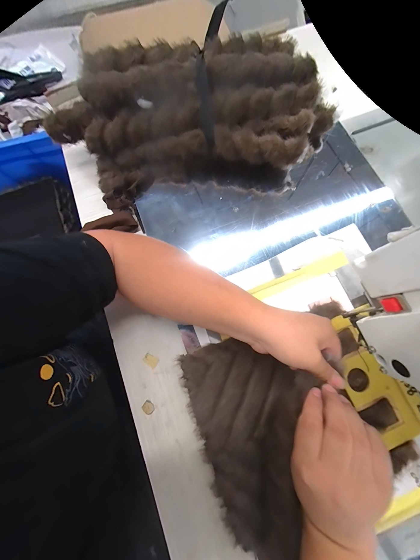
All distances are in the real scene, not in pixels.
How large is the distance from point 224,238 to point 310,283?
16.8cm

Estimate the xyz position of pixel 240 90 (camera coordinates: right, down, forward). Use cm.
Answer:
(5.0, -31.2, 31.7)

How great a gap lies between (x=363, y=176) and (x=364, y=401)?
1.295ft

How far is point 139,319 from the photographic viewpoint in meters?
0.34

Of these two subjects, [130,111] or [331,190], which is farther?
[331,190]

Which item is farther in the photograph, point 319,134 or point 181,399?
point 319,134

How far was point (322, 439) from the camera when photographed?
19.2cm

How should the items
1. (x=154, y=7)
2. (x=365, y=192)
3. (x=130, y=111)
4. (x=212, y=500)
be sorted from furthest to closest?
(x=154, y=7) → (x=365, y=192) → (x=130, y=111) → (x=212, y=500)

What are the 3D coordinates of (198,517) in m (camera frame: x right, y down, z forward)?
(-0.016, 0.338, 0.274)

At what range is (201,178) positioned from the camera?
40.8cm

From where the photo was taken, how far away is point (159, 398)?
0.31 meters

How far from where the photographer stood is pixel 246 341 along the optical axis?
256 mm

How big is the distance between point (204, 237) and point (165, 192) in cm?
12.1

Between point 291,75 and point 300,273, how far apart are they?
0.34 meters

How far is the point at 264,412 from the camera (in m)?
0.27

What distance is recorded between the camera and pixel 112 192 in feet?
1.19

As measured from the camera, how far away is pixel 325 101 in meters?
0.36

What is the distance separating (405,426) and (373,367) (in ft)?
0.27

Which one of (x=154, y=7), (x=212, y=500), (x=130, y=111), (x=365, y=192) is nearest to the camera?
(x=212, y=500)

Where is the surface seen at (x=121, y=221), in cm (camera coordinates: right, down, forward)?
(-16.7, -11.1, 36.6)

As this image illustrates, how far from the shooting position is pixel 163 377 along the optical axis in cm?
32.2

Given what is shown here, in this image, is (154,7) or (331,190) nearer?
(331,190)

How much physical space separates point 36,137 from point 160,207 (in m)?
0.43
